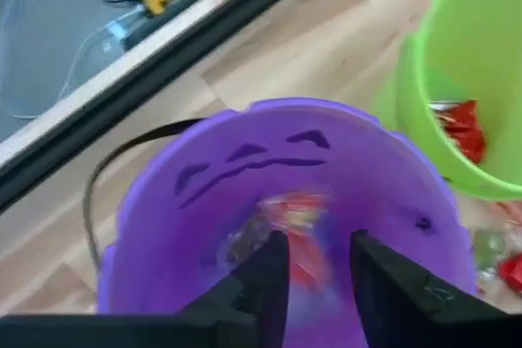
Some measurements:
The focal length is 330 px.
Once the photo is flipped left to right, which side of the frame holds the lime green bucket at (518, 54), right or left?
Left
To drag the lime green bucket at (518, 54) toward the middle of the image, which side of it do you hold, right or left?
Left
